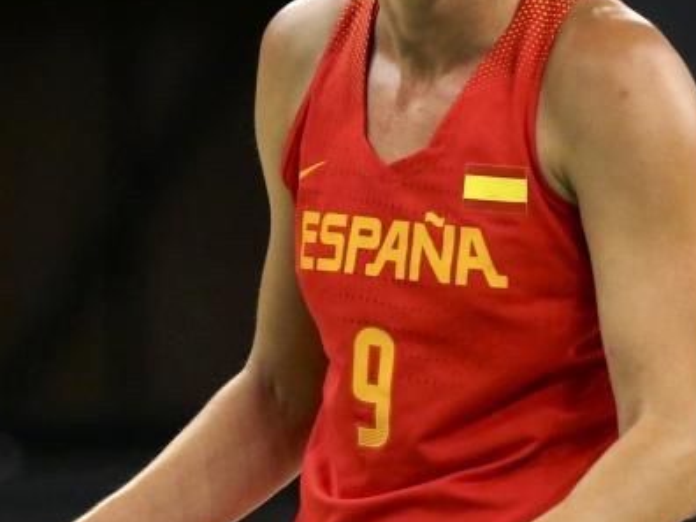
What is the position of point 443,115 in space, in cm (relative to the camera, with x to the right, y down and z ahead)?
(10, -16, 661)

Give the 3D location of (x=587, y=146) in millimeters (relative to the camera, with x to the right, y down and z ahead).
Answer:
(250, -119, 6352)

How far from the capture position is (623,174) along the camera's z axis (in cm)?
628

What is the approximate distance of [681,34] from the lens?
25.4m

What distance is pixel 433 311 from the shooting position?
6.50 m

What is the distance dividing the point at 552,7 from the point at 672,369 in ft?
2.10

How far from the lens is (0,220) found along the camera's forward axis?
2947cm

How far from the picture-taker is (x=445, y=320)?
6496 millimetres

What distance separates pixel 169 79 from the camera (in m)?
29.2

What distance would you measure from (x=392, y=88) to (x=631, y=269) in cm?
64

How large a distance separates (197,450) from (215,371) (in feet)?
71.4

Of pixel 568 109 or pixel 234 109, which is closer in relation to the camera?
pixel 568 109

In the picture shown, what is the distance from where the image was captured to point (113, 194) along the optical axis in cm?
2926

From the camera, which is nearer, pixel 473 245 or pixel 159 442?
pixel 473 245

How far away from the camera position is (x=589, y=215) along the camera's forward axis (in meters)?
6.35

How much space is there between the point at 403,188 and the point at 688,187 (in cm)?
41

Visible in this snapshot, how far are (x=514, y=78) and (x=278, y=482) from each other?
0.94m

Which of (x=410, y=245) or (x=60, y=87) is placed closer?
(x=410, y=245)

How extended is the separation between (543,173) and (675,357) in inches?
14.6

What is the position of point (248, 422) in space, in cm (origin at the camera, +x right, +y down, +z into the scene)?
(-12, 19, 722)

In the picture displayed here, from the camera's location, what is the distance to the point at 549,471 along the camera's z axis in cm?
648
